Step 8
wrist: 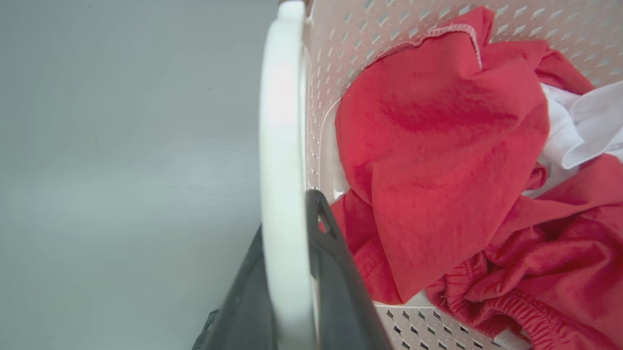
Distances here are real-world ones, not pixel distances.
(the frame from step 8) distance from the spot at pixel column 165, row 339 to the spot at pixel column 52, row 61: 39.1 centimetres
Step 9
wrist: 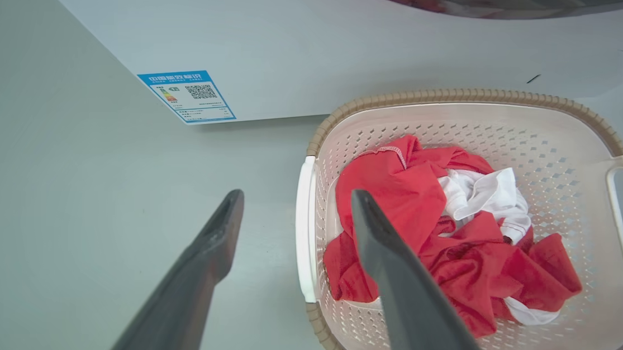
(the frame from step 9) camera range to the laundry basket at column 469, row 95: 25.1 centimetres
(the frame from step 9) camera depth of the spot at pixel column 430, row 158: 32.2 centimetres
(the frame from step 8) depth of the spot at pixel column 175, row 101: 34.4 centimetres
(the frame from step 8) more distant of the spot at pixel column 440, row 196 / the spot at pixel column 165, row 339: the spot at pixel column 165, row 339
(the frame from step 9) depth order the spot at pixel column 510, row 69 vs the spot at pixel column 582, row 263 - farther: the spot at pixel column 510, row 69
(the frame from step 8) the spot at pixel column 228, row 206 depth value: 33.1 centimetres
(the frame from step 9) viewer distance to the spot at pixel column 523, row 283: 28.3 centimetres
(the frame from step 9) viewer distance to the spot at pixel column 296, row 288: 35.1 centimetres
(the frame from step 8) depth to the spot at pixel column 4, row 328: 29.6 centimetres
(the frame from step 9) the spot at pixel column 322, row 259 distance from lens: 31.5 centimetres
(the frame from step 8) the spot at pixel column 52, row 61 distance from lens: 32.9 centimetres
